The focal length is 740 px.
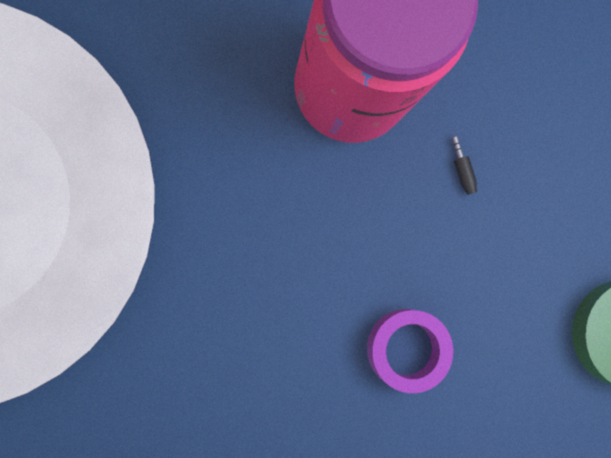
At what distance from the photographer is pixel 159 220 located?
0.437 m

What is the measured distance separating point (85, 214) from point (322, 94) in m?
0.156

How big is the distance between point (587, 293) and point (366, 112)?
0.200 m

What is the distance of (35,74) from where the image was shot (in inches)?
16.76

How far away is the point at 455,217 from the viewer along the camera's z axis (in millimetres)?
452

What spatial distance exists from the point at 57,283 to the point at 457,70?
27.1 centimetres

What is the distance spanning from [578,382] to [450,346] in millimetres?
92

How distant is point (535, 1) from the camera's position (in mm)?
465

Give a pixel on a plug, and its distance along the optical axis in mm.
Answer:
[465,169], 445 mm

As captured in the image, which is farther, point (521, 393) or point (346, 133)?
point (521, 393)

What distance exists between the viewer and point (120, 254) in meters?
0.420

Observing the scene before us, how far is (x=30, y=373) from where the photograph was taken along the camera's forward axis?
41.1 cm

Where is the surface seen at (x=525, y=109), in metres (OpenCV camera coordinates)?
(0.139, -0.075, 0.460)

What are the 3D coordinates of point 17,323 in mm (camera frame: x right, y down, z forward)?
(-161, 53, 419)

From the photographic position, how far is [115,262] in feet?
1.377

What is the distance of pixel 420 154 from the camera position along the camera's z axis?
1.486ft
